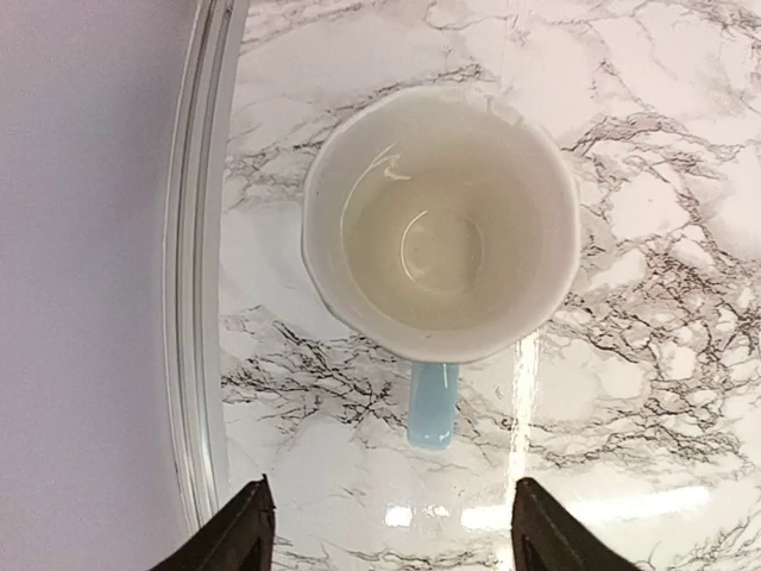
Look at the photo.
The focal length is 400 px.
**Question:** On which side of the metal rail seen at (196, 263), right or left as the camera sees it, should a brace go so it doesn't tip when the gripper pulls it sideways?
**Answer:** right

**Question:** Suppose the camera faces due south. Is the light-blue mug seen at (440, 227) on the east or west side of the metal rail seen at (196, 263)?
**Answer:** west

